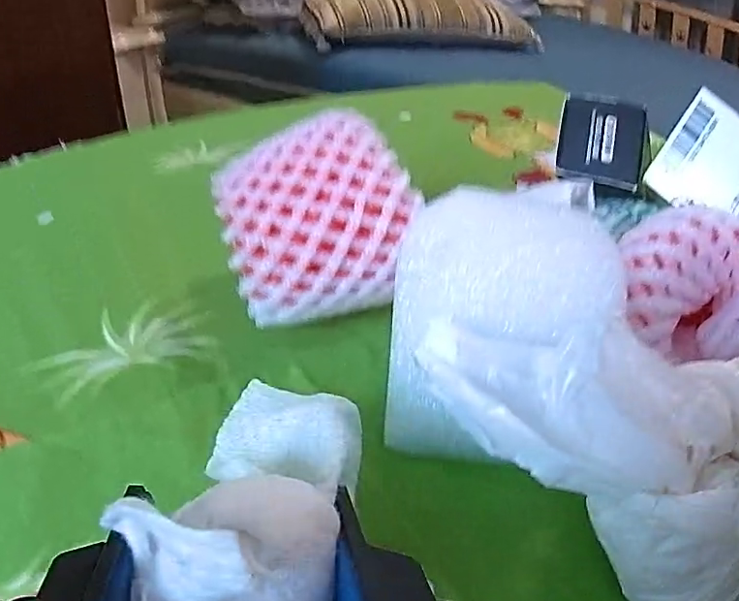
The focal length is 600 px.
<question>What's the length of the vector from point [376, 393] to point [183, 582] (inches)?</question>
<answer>Around 5.1 inches</answer>
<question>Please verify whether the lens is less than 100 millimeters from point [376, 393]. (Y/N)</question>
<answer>N</answer>
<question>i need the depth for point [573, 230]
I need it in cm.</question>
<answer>Around 16.8 centimeters</answer>
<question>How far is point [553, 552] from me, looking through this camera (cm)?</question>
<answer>Around 15.6 centimeters</answer>
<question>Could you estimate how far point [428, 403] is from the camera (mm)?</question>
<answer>Around 164 millimeters</answer>
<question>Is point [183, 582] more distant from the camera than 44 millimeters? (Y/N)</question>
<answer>Y</answer>
